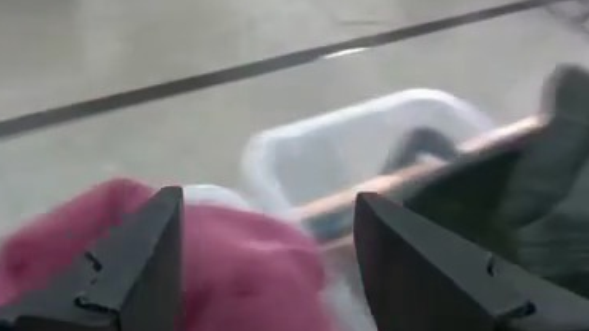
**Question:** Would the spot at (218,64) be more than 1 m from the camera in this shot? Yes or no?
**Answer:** yes

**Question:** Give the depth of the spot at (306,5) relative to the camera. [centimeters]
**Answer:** 241.6 cm

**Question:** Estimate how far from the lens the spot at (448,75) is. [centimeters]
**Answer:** 225.0 cm

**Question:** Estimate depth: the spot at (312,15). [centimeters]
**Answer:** 236.2 cm

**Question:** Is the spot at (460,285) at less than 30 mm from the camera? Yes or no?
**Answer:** no

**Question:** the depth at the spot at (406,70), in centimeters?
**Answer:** 220.8 cm

